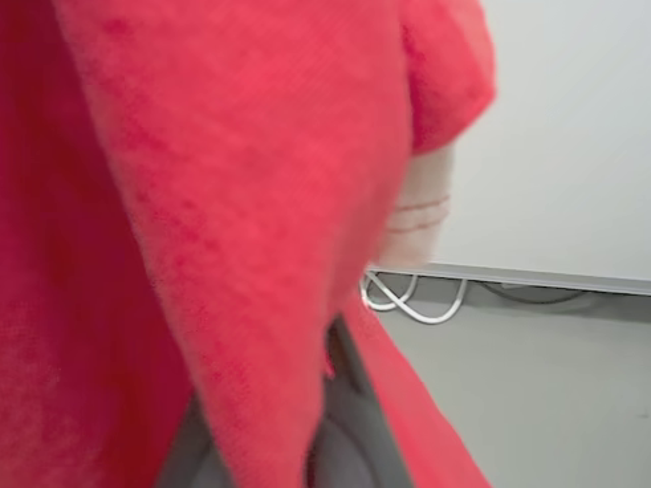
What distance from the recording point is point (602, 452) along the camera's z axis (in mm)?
644

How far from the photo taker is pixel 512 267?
2.467 ft

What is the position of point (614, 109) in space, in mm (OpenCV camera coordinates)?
(267, -125, 616)

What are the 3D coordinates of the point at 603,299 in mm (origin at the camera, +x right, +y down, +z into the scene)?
(344, 69, 819)

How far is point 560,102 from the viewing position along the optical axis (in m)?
0.625

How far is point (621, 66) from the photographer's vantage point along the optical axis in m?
0.591

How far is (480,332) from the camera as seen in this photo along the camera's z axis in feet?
2.598

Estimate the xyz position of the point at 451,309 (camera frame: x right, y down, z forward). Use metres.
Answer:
(0.156, 0.083, 0.820)

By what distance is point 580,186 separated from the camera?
2.200ft

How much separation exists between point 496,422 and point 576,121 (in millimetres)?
315

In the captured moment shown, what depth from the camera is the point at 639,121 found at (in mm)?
617

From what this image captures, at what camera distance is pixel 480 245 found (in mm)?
745

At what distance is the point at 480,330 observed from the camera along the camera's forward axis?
0.792 metres
